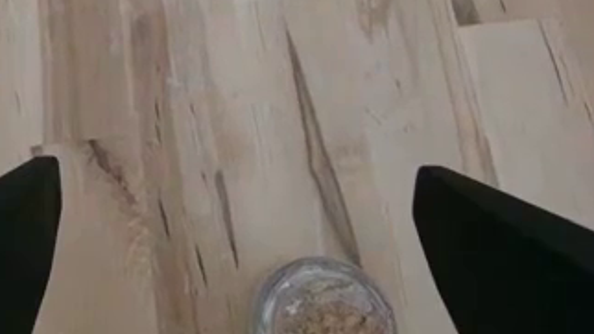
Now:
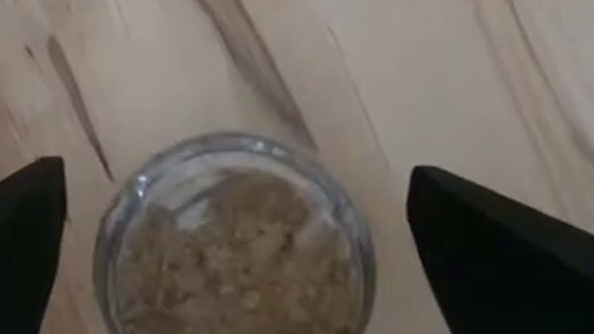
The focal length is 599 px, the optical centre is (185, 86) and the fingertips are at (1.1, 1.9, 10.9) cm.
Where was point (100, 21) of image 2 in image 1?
[250, 169]
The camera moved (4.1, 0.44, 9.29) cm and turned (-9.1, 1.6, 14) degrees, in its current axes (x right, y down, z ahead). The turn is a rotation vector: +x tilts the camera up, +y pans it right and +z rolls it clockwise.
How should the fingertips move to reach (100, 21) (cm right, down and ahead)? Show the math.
In image 1: (250, 169)
Lens distortion: small
Without the rotation = (250, 169) rotated by (9.1, -1.6, -14) degrees = (239, 58)
Disparity in x = 239 - 100 = 139 px
Pixels from centre = 239 - 185 = 54 px
Depth = (focal length * move right - pixels from centre * move ahead) / disparity = (599 * 4.1 - 54 * 9.29) / 139 = (2455.9 - 501.66) / 139 = 1954.24 / 139 = 14.1 cm
Right of the camera = (x - centre x) * depth / focal length = (100 - 185) * 14.1 / 599 = -2.0 cm
Down from the camera = (y - centre y) * depth / focal length = (21 - 86) * 14.1 / 599 = -1.5 cm
Offset = (right, down, depth) - fingertips = (-2.0, -1.5, 14.1) - (1.1, 1.9, 10.9) = (-3.1, -3.4, 3.2) cm
Between the fingers? no
